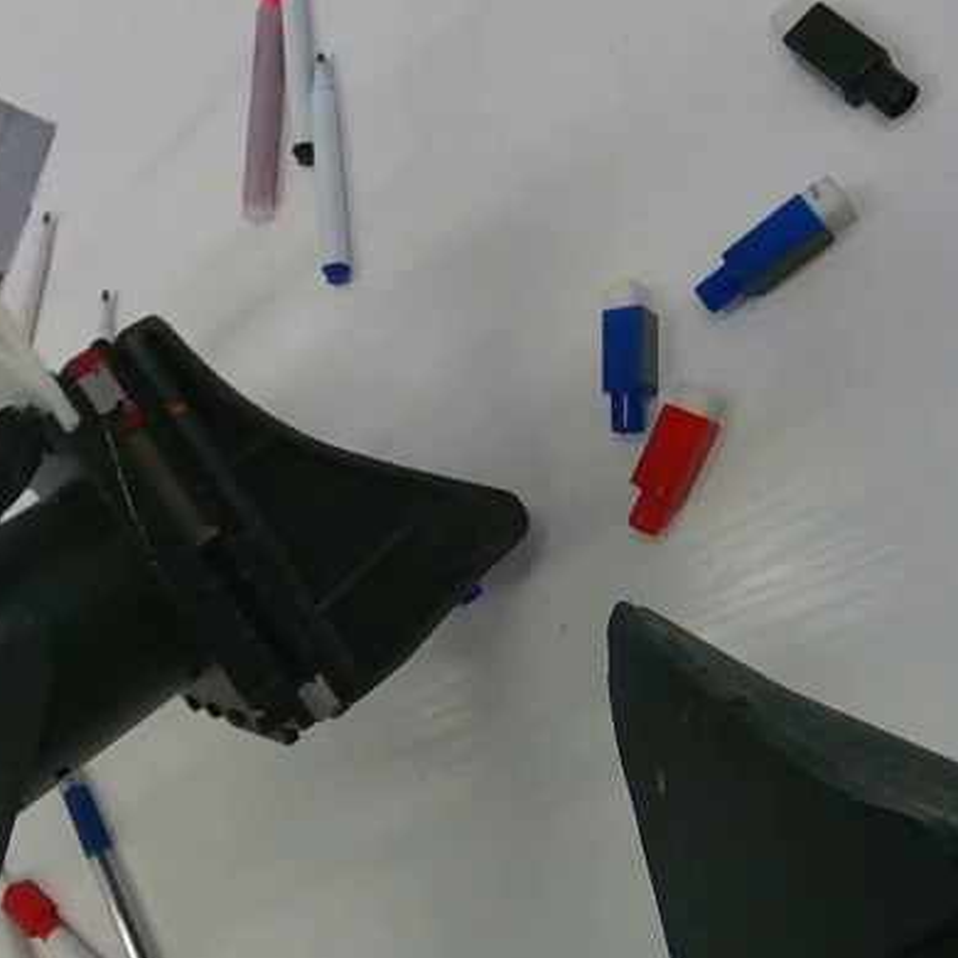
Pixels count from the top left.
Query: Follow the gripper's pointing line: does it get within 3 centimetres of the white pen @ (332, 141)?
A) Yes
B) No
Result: B
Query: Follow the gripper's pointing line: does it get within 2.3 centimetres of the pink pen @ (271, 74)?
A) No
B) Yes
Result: A
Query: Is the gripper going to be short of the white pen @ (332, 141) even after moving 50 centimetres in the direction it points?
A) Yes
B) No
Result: B
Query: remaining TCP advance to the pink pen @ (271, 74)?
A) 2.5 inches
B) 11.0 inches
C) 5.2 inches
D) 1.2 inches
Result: B
